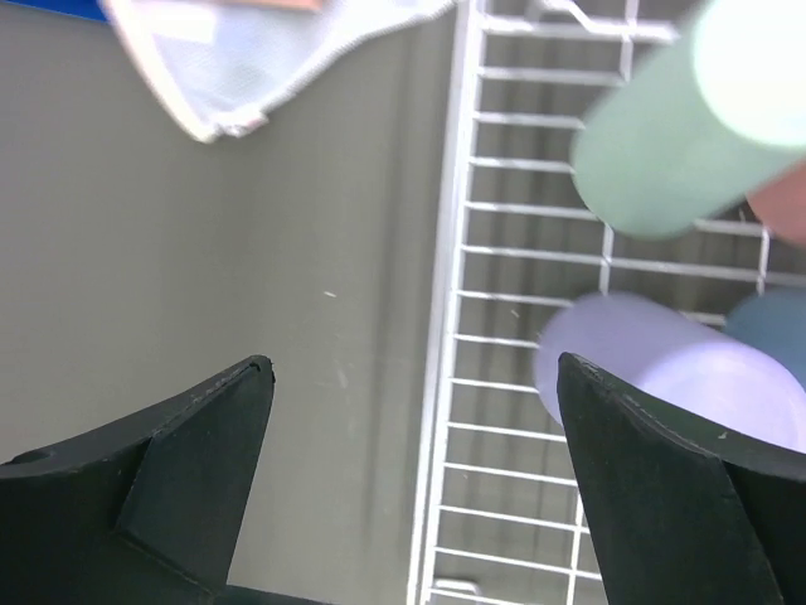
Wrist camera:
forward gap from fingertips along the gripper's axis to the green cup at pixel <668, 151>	0.08 metres.
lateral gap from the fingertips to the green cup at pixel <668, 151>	0.10 metres to the right.
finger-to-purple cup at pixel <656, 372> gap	0.08 metres.
